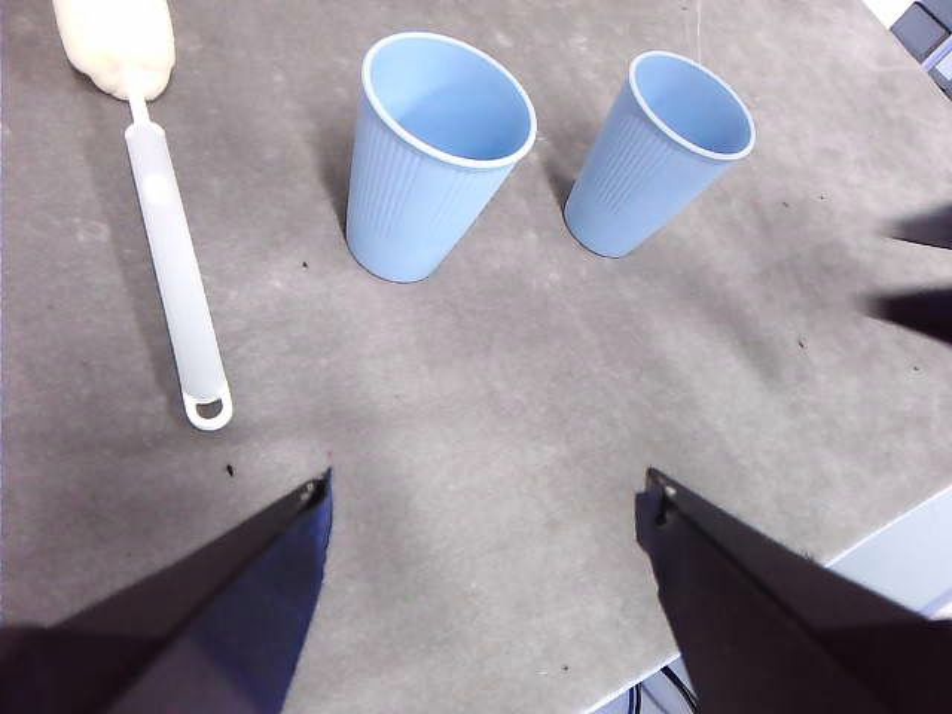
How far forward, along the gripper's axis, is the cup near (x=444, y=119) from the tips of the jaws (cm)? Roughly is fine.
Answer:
The cup near (x=444, y=119): 27 centimetres.
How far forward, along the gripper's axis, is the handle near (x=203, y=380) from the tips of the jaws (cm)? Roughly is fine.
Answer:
The handle near (x=203, y=380): 16 centimetres.
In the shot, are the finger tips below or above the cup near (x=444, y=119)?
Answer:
The finger tips appear below the cup near (x=444, y=119) in the shot.
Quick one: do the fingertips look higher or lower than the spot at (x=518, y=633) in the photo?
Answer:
The fingertips are higher in the photo.
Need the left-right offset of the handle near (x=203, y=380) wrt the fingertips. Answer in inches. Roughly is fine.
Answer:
I'd say 5 inches to the left.
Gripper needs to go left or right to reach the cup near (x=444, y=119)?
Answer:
That's left.
